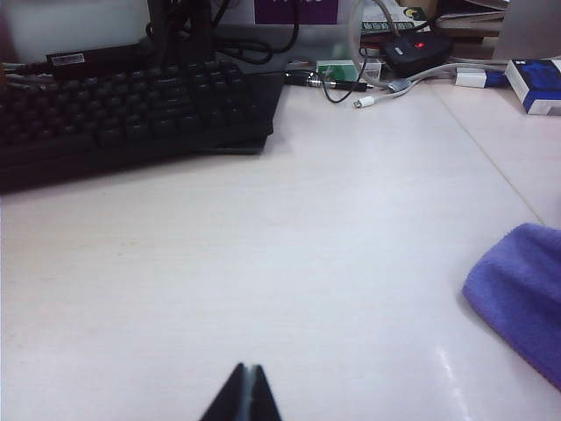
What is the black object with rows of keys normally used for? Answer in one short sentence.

It is used for typing into a computer.

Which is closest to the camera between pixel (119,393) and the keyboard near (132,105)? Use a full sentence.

Between pixel (119,393) and the keyboard near (132,105), the lens is nearest to pixel (119,393).

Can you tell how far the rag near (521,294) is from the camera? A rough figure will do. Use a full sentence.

The rag near (521,294) appears at a camera distance of 24 centimetres.

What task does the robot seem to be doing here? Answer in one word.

Wiping

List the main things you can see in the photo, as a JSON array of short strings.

["keyboard", "cloth", "cables", "small box", "table", "gripper tip"]

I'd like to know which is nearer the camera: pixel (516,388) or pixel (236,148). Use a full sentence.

Between pixel (236,148) and pixel (516,388), the nearer to the camera turns out to be pixel (516,388).

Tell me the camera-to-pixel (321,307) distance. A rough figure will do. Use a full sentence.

Pixel (321,307) has a depth from the camera of 26 centimetres.

